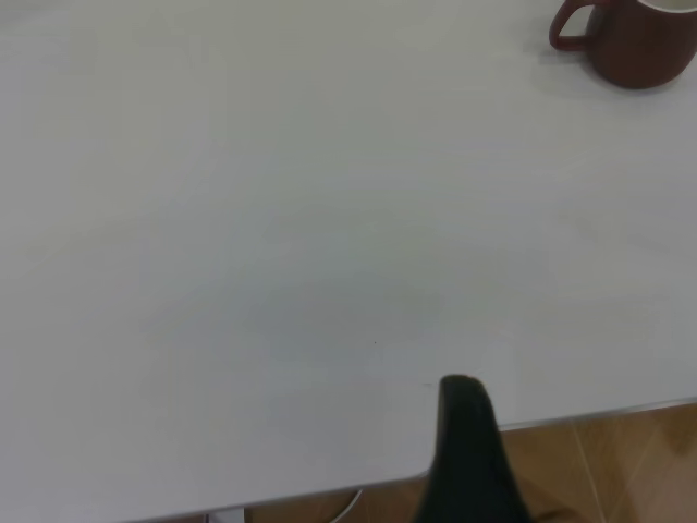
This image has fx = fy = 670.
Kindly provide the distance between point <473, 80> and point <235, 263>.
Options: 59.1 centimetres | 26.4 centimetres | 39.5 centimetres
26.4 centimetres
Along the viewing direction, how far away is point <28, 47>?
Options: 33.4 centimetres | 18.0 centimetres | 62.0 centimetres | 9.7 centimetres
62.0 centimetres
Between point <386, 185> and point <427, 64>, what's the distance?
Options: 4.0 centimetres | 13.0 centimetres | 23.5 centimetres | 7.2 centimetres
13.0 centimetres
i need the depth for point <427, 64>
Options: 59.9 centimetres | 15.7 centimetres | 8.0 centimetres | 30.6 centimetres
59.9 centimetres
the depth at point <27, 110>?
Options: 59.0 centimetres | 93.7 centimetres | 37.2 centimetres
59.0 centimetres
